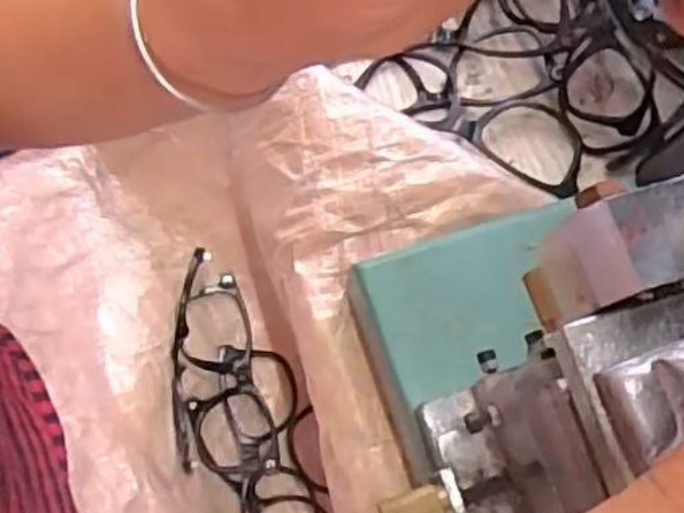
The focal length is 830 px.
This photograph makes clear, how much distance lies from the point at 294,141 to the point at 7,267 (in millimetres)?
184

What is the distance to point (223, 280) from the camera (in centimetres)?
55.8

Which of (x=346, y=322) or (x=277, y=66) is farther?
(x=346, y=322)

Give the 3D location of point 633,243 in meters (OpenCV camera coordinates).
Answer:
(0.089, -0.004, 0.256)

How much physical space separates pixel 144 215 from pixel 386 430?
9.73 inches

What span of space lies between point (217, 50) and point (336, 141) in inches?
8.77

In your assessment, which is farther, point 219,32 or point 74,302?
point 74,302

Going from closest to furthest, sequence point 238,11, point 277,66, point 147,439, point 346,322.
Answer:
point 238,11 < point 277,66 < point 346,322 < point 147,439

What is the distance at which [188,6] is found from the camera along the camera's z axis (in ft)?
0.73

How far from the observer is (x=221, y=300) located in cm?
56.0

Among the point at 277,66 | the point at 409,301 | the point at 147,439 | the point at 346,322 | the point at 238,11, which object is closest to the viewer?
the point at 238,11

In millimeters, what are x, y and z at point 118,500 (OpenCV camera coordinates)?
(-122, 133, 450)

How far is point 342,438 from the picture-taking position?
0.42m

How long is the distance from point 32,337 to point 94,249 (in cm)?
9.9

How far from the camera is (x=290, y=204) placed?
1.492 feet

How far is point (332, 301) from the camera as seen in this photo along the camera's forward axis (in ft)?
1.45

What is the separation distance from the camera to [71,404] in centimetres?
46.5

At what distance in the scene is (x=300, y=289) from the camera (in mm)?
445

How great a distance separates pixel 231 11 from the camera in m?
0.20

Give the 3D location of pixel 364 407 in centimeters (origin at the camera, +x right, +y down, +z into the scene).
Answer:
(1.2, 7.7, 42.4)

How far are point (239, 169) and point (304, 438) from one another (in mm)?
185

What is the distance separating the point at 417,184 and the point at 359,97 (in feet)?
0.20

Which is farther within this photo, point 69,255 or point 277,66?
point 69,255
